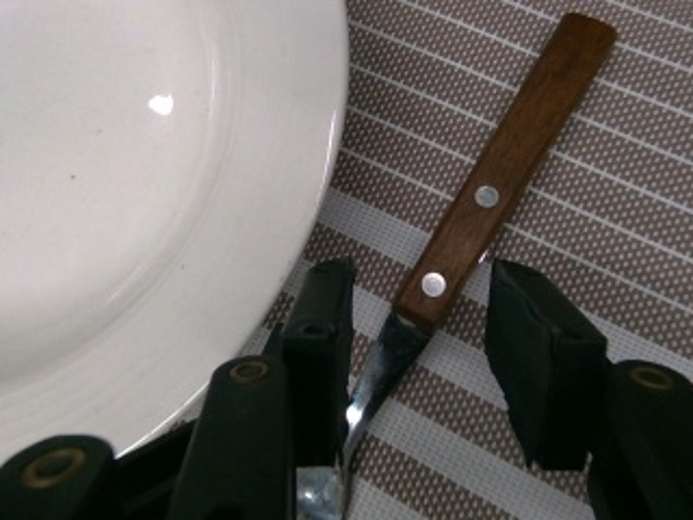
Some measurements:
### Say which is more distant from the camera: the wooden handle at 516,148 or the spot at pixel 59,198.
The spot at pixel 59,198.

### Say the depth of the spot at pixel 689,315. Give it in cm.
12.1 cm.

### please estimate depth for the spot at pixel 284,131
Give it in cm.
11.3 cm.

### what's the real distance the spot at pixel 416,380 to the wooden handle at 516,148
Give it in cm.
6.9 cm.

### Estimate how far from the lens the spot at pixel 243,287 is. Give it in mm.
107 mm.

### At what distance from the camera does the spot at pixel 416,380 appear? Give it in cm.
13.0 cm.

